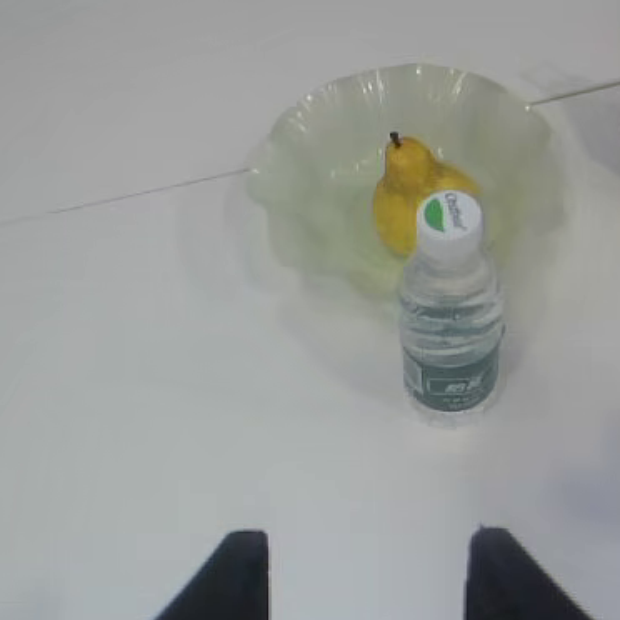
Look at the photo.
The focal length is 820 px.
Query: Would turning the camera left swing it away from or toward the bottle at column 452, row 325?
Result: away from
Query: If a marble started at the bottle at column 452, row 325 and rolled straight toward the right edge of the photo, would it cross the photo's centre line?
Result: no
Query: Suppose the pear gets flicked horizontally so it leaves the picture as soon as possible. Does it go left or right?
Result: right
